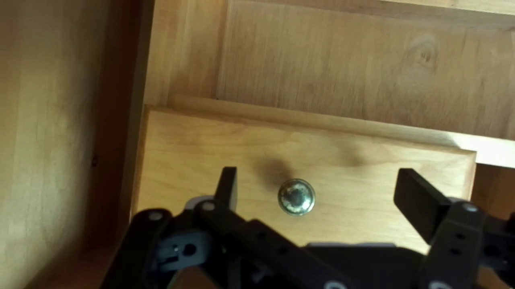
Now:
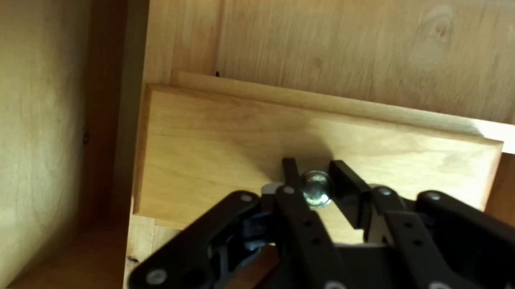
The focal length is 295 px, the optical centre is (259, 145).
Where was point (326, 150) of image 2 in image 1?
[308, 162]
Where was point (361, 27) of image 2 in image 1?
[350, 56]
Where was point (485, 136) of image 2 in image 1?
[461, 148]
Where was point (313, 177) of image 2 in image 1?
[293, 186]
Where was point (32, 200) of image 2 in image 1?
[41, 217]
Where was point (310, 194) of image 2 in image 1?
[290, 202]
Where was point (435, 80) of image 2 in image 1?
[424, 102]
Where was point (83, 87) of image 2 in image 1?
[94, 114]
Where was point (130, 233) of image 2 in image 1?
hidden
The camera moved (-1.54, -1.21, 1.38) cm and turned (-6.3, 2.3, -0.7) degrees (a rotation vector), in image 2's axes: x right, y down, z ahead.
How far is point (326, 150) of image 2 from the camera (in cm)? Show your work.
Same point in image 1: (308, 162)
Lens distortion: small
Corrected for the turn = (308, 162) rotated by (6.3, -2.3, 0.7) degrees = (296, 130)
Parallax in x = 296 − 326 = -30 px
Pixels from centre = 296 − 259 = 37 px
Depth = (focal length × move right − pixels from centre × move ahead) ÷ parallax = (295 × (-1.54) − 37 × 1.38) ÷ (-30) = (-454.3 − 51.06) ÷ (-30) = -505.36 ÷ (-30) = 16.8 cm
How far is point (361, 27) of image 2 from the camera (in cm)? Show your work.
Same point in image 1: (350, 56)
Lens distortion: small
Corrected for the turn = (350, 56) rotated by (6.3, -2.3, 0.7) degrees = (342, 22)
Parallax in x = 342 − 361 = -19 px
Pixels from centre = 342 − 259 = 83 px
Depth = (focal length × move right − pixels from centre × move ahead) ÷ parallax = (295 × (-1.54) − 83 × 1.38) ÷ (-19) = (-454.3 − 114.54) ÷ (-19) = -568.84 ÷ (-19) = 29.9 cm
